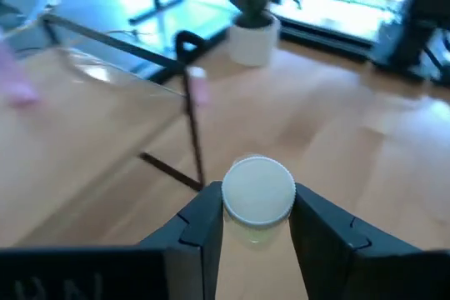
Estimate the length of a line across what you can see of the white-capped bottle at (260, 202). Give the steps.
Actual size ≈ 2.7 cm
Endpoints: (223, 179), (287, 219)
Size in pixels = √((287 - 223)² + (219 - 179)²) = 75 px
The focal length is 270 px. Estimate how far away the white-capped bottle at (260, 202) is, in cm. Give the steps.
Distance = focal length × actual size / size in pixels = 270 × 2.7 / 75 = 9.7 cm
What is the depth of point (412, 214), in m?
0.33
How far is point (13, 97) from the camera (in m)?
0.23
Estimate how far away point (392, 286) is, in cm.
4.5
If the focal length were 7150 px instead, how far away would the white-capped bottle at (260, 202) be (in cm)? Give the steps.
Distance = focal length × actual size / size in pixels = 7150 × 2.7 / 75 = 257.4 cm
